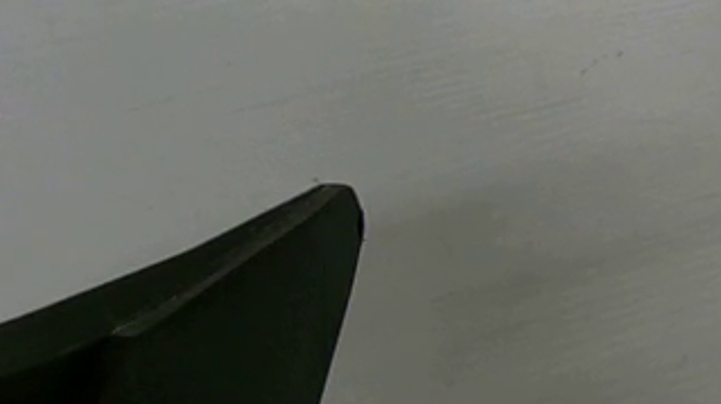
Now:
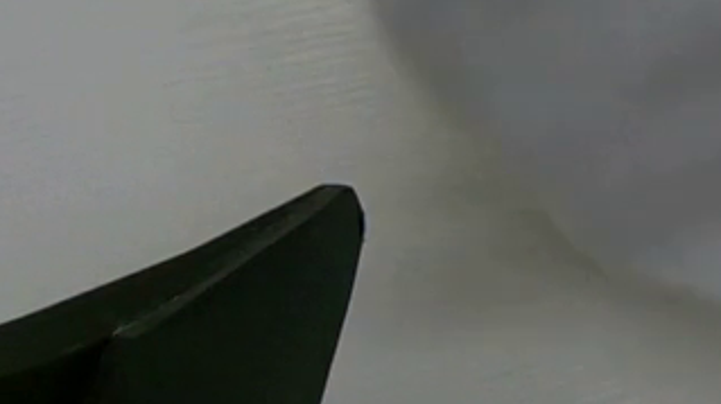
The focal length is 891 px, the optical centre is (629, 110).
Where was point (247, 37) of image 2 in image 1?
out of view
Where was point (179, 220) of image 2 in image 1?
[83, 168]
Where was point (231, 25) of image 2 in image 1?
out of view
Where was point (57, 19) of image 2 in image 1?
out of view
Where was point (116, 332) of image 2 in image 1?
on the gripper
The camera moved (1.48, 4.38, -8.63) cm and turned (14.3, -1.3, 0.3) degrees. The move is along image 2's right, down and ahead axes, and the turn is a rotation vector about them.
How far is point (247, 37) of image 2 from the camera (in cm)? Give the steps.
Same point in image 1: out of view, so can't triangulate
Depth: about 36.9 cm
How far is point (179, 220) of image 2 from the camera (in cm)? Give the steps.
Same point in image 1: (83, 168)
Lens distortion: small
With the camera's turn undone = (83, 168) rotated by (-14.3, 1.3, -0.3) degrees = (85, 400)
Disparity in y = 400 - 220 = 180 px
Pixels from centre = 400 - 110 = 290 px
Depth = (focal length * move down - pixels from centre * move ahead) / disparity = (891 * 4.38 - 290 * (-8.63)) / 180 = (3902.58 - (-2502.7)) / 180 = 6405.28 / 180 = 35.6 cm
